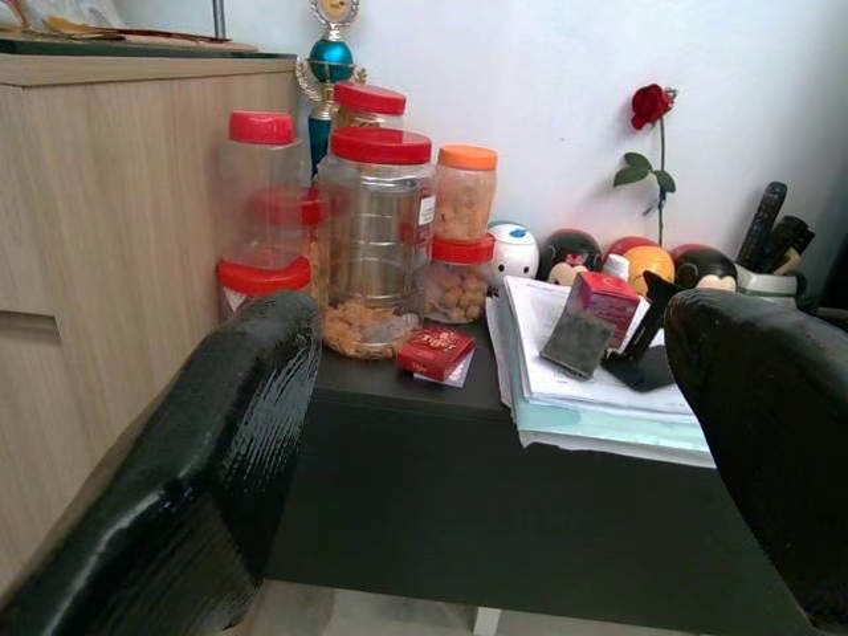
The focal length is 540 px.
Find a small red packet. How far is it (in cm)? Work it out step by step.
Location: (436, 353)
Endpoints: (409, 342), (460, 360)
Span in pixels = sqrt((460 - 409)^2 + (360 - 342)^2) = 54 px
True span ≈ 6.4 cm
Depth = focal length * true span / span in pixels = 540 * 6.4 / 54 = 64.0 cm
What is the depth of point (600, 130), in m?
0.83
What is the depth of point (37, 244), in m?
0.34
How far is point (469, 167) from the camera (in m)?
0.67
